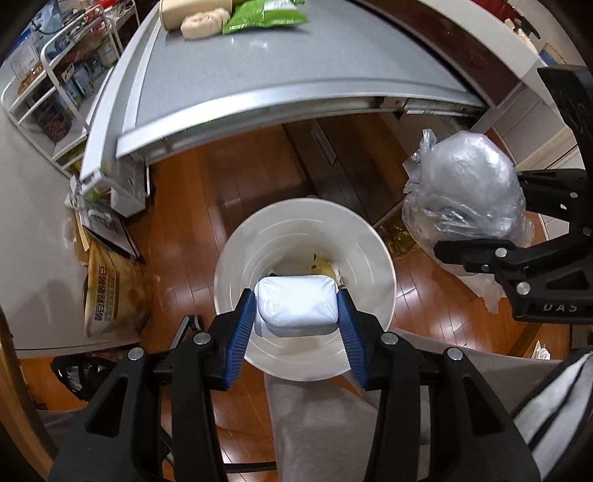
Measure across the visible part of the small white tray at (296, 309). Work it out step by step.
True size ≈ 3.3 cm
Edges: (295, 275), (297, 337)
Apparent size = √((297 - 295)² + (337 - 275)²) = 62 px
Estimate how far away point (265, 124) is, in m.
0.146
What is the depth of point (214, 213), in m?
0.852
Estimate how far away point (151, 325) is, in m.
0.704
